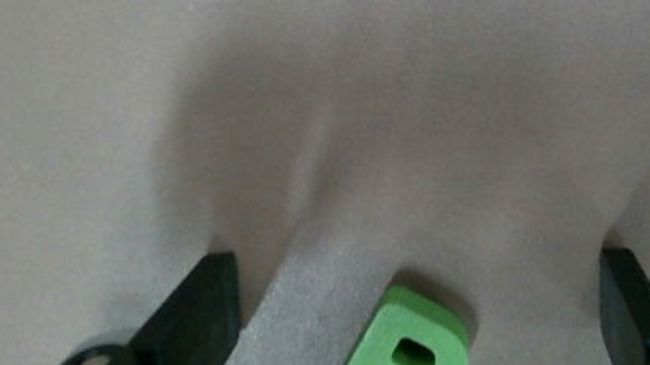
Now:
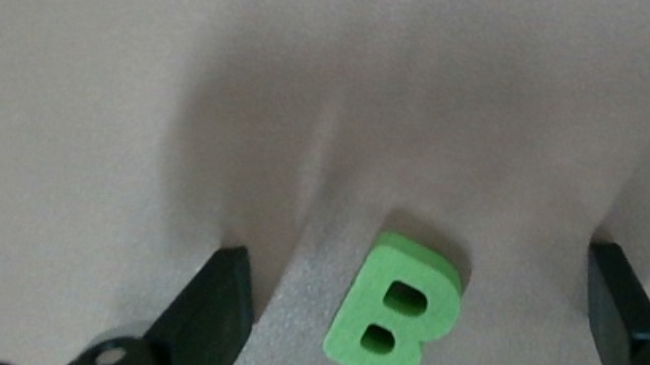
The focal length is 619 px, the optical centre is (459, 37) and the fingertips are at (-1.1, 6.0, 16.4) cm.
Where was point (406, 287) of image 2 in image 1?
[414, 344]
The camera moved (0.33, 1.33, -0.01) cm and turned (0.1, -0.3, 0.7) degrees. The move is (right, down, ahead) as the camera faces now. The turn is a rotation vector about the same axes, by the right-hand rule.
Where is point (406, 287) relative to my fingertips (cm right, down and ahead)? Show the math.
Match in image 1: (414, 344)
Lens distortion: small
Corrected for the turn = (414, 344) rotated by (-0.1, 0.3, -0.7) degrees = (421, 346)
Disparity in y = 346 - 287 = 59 px
Pixels from centre = 346 - 37 = 309 px
Depth = (focal length * move down - pixels from centre * move ahead) / disparity = (619 * 1.33 - 309 * (-0.01)) / 59 = (823.27 - (-3.09)) / 59 = 826.36 / 59 = 14.0 cm
Right of the camera = (x - centre x) * depth / focal length = (406 - 459) * 14.0 / 619 = -1.2 cm
Down from the camera = (y - centre y) * depth / focal length = (287 - 37) * 14.0 / 619 = 5.7 cm
From the fingertips = (right, down, depth) - fingertips = (-1.2, 5.7, 14.0) - (-1.1, 6.0, 16.4) = (-0.1, -0.3, -2.4) cm
If I closed now, would that point be between the fingertips? yes
